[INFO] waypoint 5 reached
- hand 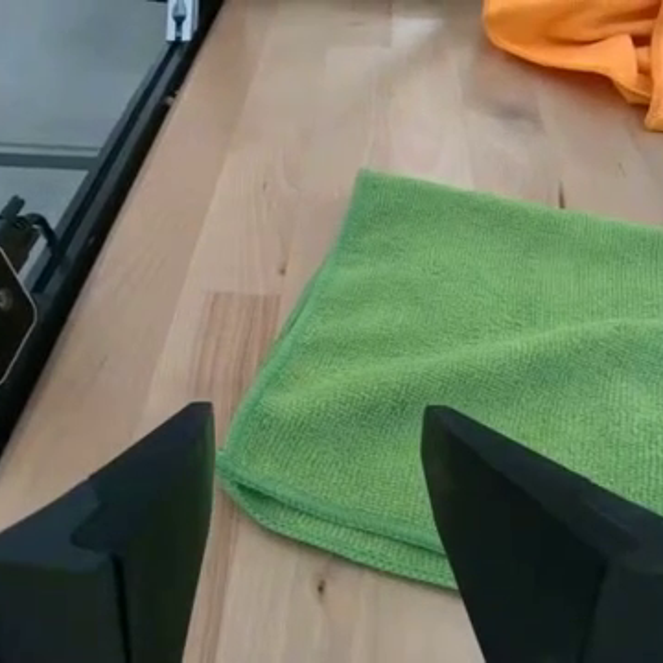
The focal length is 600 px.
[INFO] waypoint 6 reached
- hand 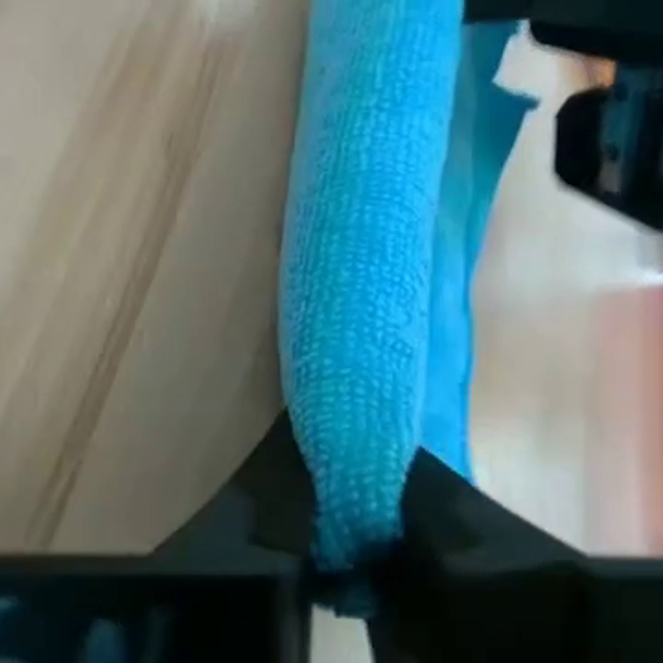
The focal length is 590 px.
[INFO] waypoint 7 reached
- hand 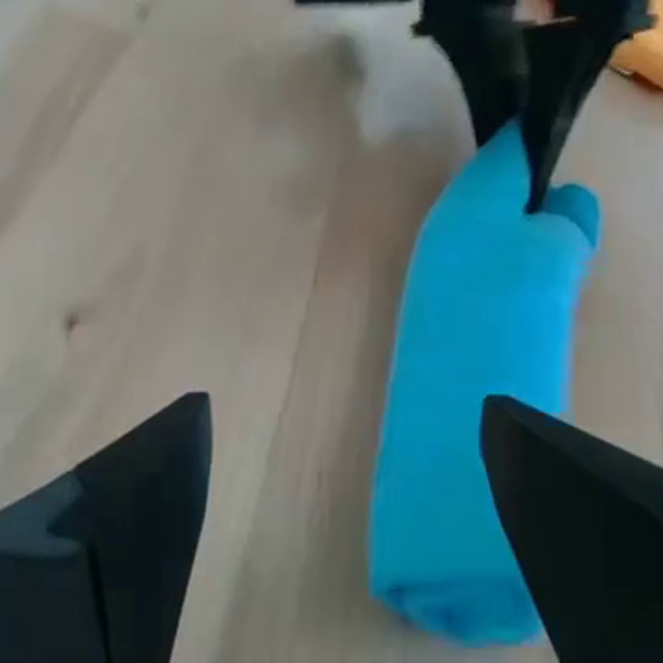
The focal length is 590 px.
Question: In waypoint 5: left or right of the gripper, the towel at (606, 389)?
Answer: right

